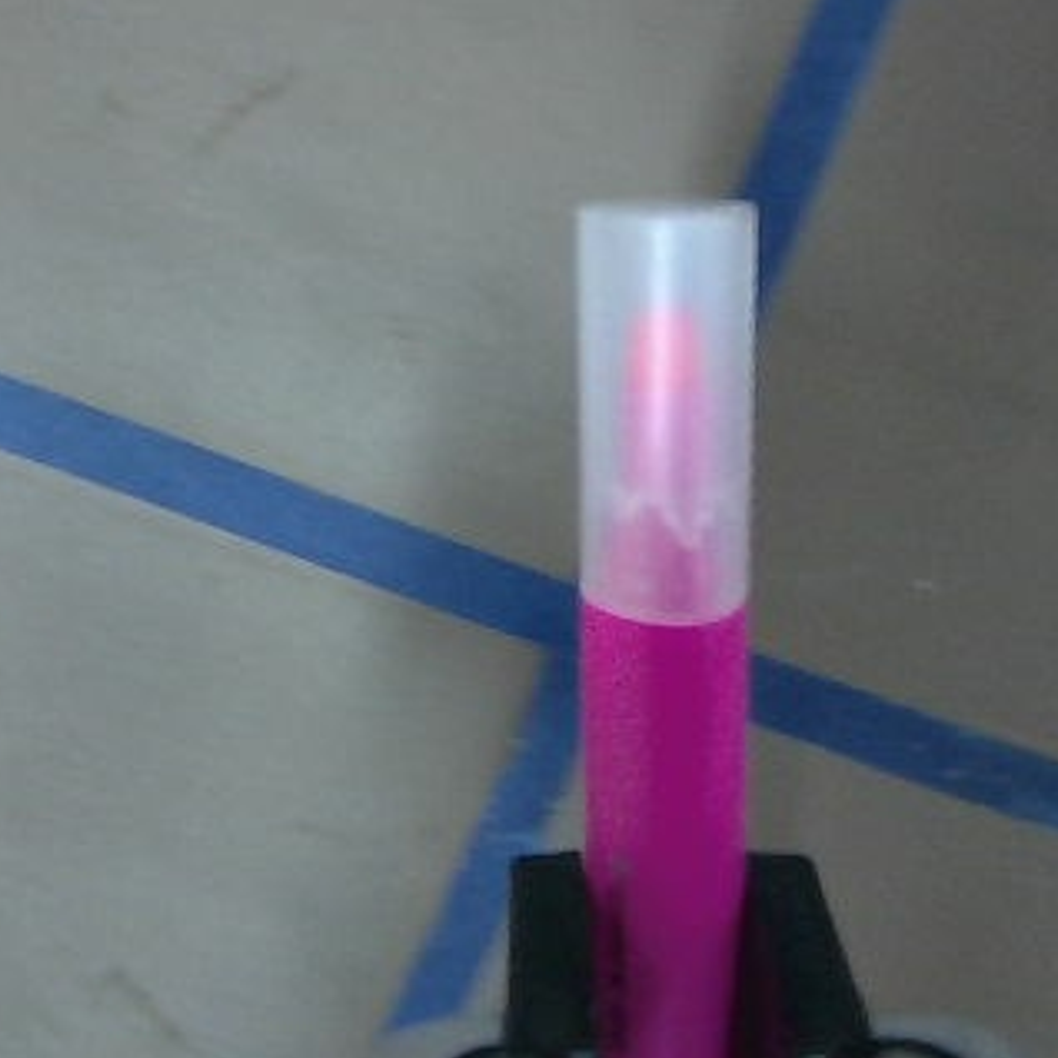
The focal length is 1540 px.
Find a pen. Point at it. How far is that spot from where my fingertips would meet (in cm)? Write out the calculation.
Where the fingertips would meet: pixel (660, 952), depth ≈ 16.0 cm
Pen: pixel (660, 267), depth ≈ 13.8 cm
Ahead = object depth - fingertip depth = 13.8 - 16.0 = -2.2 cm
Right of the fingertips ≈ -0.2 cm
Down from the fingertips ≈ -6.9 cm
Total distance = √(ahead² + right² + down²) = √((-2.2)² + (-0.2)² + (-6.9)²) = 7.2 cm
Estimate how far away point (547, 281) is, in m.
0.208
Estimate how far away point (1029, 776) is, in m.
0.219
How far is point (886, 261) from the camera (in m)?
0.208
